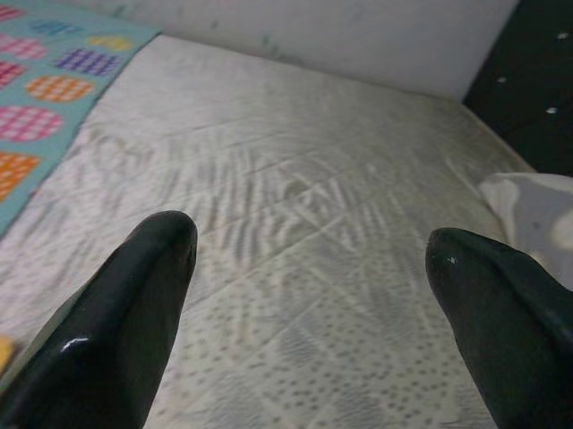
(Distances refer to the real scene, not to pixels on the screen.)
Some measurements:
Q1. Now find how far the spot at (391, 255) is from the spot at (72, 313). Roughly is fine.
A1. 0.61 m

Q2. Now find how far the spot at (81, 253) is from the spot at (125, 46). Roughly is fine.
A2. 0.79 m

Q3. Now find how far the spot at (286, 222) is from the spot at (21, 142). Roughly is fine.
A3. 0.47 m

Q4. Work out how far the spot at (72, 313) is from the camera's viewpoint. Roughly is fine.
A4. 0.06 m

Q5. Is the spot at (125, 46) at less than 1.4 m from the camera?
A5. Yes

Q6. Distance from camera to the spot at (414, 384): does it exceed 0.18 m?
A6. Yes

